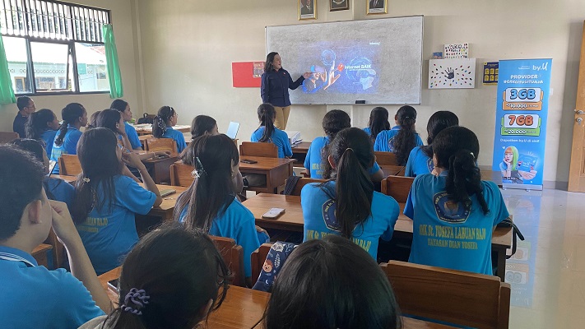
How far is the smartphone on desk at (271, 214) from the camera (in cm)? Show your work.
Edge pixels: (263, 213), (284, 213)
True size ≈ 11.3 cm
Apparent size = 284 - 263 = 21 px
Focal length ≈ 440 px
Distance = focal length * true size / apparent size = 440 * 11.3 / 21 = 236.8 cm
